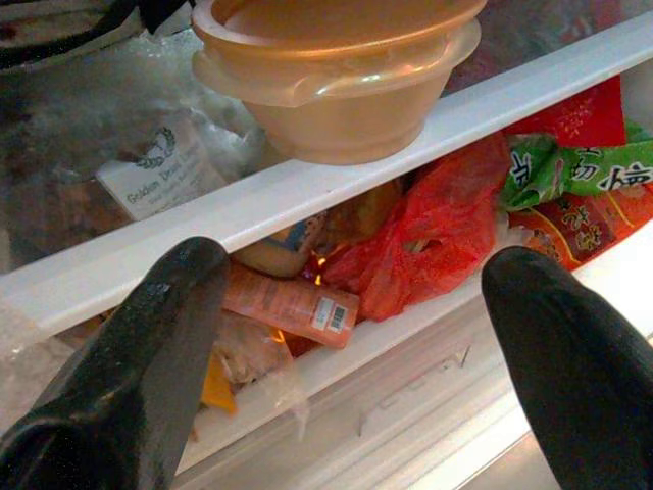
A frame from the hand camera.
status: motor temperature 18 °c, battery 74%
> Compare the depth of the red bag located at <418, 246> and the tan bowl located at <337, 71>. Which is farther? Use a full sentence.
Ranking the red bag located at <418, 246> and the tan bowl located at <337, 71> by depth, the farther comes out as the red bag.
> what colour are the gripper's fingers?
the gripper's fingers are black.
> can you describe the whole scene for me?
two black gripper fingers reach toward white-edged shelves that look like part of a fridge or freezer. a shiny tan bowl with handles sits on the upper shelf beside some clear plastic bags. below it are a crumpled plastic bag, a packet with a barcode and some colourful food packaging.
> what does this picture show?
it shows the inside of what looks like a fridge or freezer, with a bowl on a shelf and bags and packets below it, seen between two black gripper fingers.
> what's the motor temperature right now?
the motor temperature is 18 °c.
